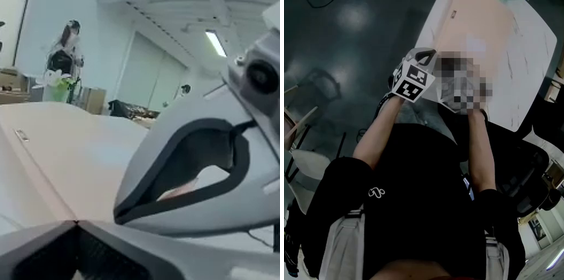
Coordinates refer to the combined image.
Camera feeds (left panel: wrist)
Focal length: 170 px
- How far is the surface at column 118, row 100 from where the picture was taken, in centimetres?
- 368.4 cm
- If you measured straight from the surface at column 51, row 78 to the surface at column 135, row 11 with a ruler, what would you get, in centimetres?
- 381.5 cm
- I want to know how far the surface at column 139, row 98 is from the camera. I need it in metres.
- 4.598 m
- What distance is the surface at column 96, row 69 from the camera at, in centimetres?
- 318.2 cm
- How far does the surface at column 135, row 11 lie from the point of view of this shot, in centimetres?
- 326.8 cm
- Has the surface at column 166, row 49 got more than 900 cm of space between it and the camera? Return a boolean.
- False
